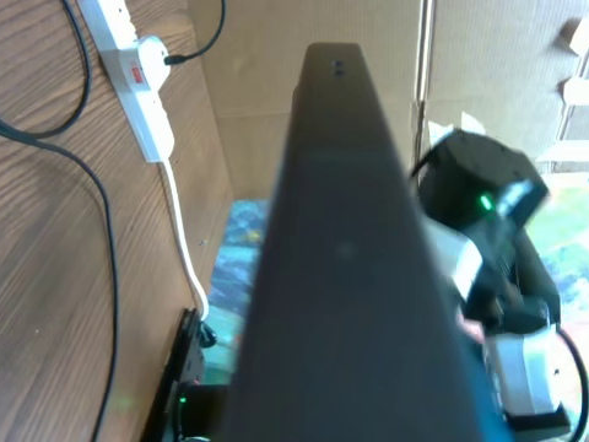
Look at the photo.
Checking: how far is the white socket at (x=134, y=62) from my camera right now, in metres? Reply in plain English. The white socket at (x=134, y=62) appears at a camera distance of 0.431 m.
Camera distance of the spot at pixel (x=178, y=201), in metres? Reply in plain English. From the viewpoint of this photo, the spot at pixel (x=178, y=201) is 0.627 m away.
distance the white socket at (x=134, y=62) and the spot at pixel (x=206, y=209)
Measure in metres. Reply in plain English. A straight line from the white socket at (x=134, y=62) to the spot at pixel (x=206, y=209) would be 0.363 m long.
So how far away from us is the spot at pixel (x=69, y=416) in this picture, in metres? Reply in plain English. The spot at pixel (x=69, y=416) has a depth from the camera of 0.349 m.
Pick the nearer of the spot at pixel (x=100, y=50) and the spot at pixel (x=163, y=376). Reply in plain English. Measured from the camera, the closer of the spot at pixel (x=100, y=50) and the spot at pixel (x=163, y=376) is the spot at pixel (x=100, y=50).
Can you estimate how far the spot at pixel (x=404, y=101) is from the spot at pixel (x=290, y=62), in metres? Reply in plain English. The distance separating the spot at pixel (x=290, y=62) and the spot at pixel (x=404, y=101) is roughly 0.250 m.
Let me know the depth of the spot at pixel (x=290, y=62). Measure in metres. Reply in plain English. The estimated depth of the spot at pixel (x=290, y=62) from the camera is 0.794 m.
